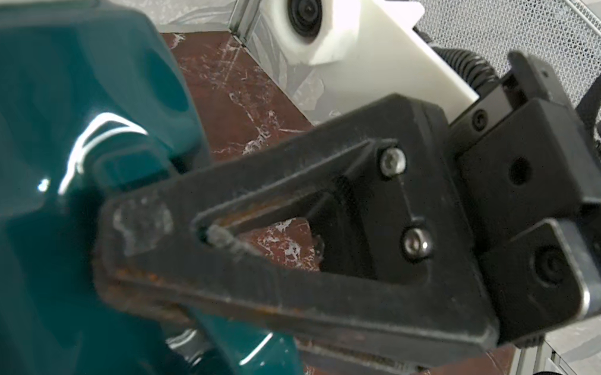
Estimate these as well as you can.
Estimate the true distance between the spot at (x=155, y=272) and the spot at (x=416, y=165). Report lengths in millimetres. -> 62 millimeters
Along the optical axis, what's the offset from the spot at (x=48, y=25) to the spot at (x=393, y=45)? Report lengths in millimetres. -> 48 millimeters
How far is the spot at (x=155, y=272) from where the picture was taken? Report lengths in millimetres. -> 74 millimeters
Which has the larger distance to the camera, the spot at (x=416, y=165) or the spot at (x=582, y=271)? -> The spot at (x=416, y=165)
Work out how far the spot at (x=491, y=251) is from the camera's viewpoint. Report lengths in millimetres. -> 87 millimeters
Give me the range from the camera to the spot at (x=470, y=166). Report lengths in millimetres. -> 101 millimeters
